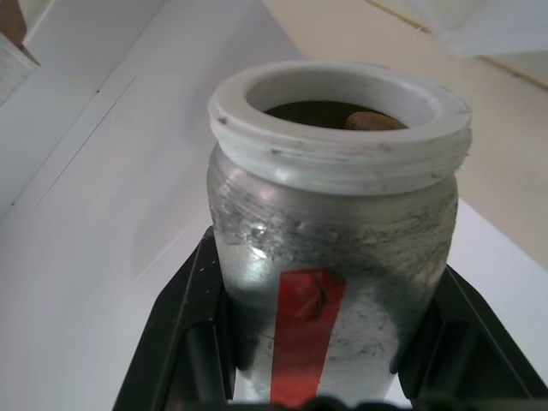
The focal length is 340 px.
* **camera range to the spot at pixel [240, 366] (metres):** 0.07
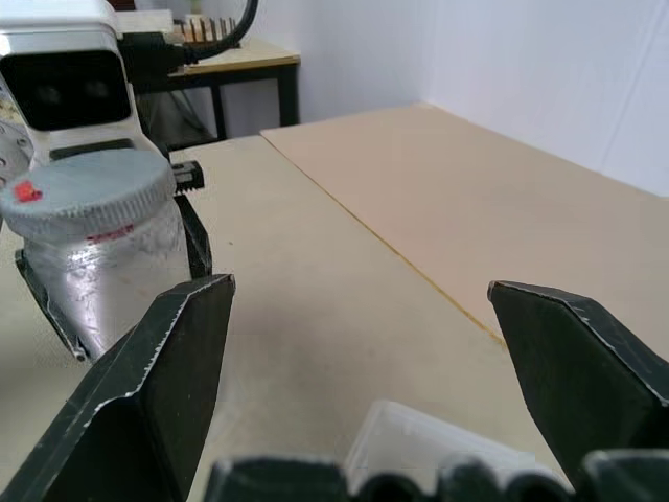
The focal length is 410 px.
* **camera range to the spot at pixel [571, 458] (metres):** 0.07
